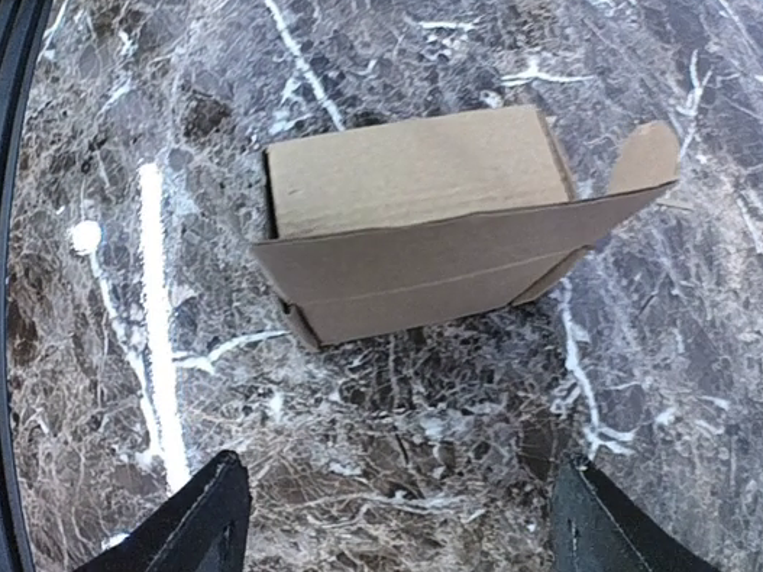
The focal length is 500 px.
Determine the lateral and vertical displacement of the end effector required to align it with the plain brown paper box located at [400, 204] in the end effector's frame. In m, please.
Left: 0.001m; up: 0.022m
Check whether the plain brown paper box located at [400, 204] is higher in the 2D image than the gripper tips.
Yes
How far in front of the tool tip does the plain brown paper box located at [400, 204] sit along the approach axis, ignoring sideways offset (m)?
0.093m
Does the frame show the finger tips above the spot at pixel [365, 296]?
No
